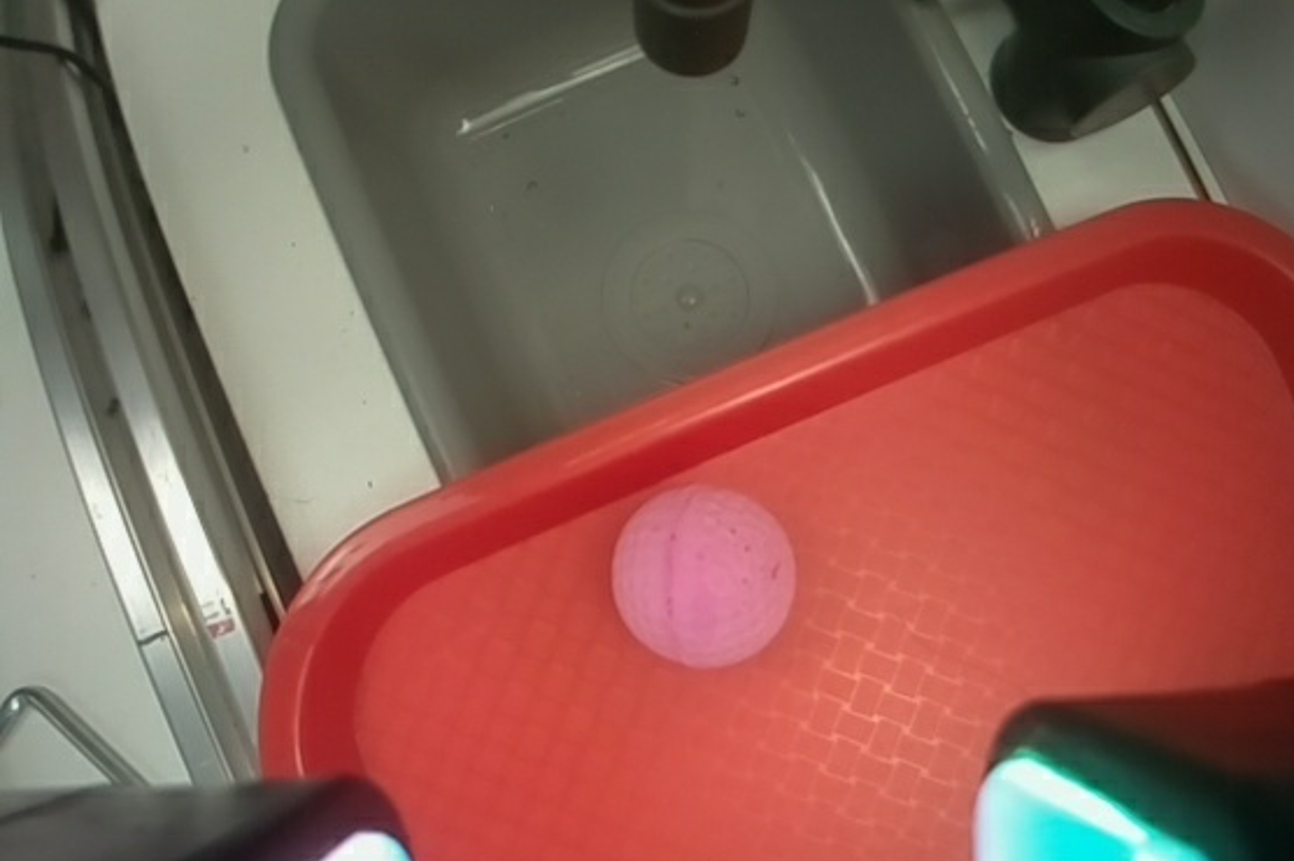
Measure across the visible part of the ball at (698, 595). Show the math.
Real size ≈ 3.9 cm
Endpoints: (679, 662), (728, 490)
Size in pixels = √((728 − 679)² + (662 − 490)²) = 179 px
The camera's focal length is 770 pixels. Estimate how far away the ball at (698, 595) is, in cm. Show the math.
Depth = focal length × real size ÷ size in pixels = 770 × 3.9 ÷ 179 = 16.8 cm
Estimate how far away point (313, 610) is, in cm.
17.8
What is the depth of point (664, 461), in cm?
18.6
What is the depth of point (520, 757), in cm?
19.0
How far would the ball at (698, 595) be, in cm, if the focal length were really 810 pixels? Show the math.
Depth = focal length × real size ÷ size in pixels = 810 × 3.9 ÷ 179 = 17.6 cm
